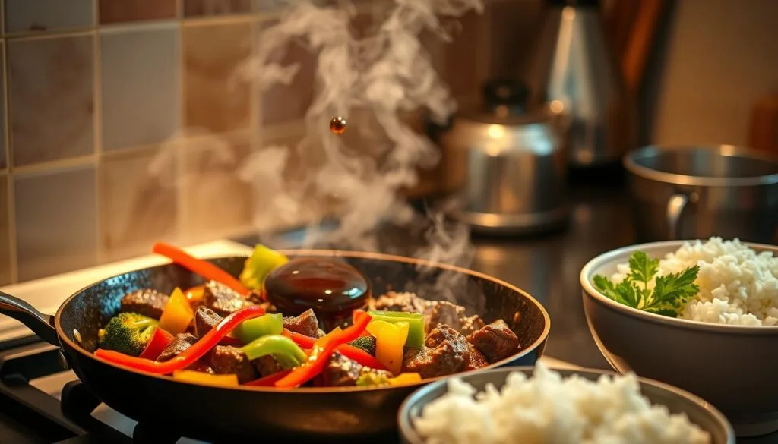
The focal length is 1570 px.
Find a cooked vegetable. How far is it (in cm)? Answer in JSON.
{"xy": [188, 352], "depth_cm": 94.2}
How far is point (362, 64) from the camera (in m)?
1.429
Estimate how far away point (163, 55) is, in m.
1.303
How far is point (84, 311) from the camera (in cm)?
103.2
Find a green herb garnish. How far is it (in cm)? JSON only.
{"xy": [660, 291], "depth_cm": 98.8}
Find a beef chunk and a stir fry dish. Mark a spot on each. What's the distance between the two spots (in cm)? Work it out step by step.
Beef chunk: pixel (346, 372), depth: about 92.1 cm
Stir fry dish: pixel (294, 327), depth: about 98.9 cm
Offset in the image plane: about 4.0 cm
Depth offset = 98.9 - 92.1 = 6.8 cm
Distance = sqrt(offset in the image plane^2 + depth offset^2) = sqrt(4.0^2 + 6.8^2) = 7.9 cm
